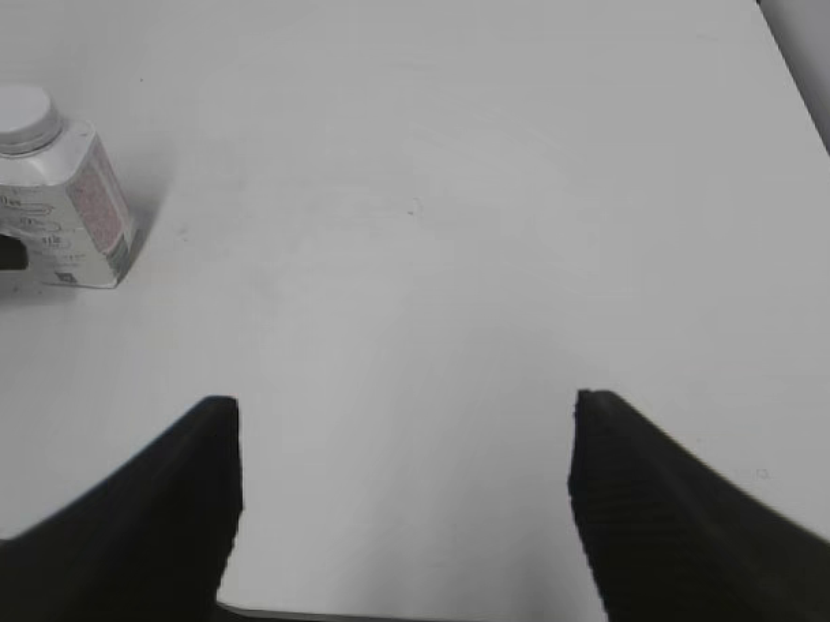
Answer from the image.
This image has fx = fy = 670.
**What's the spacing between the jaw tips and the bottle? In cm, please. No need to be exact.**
33

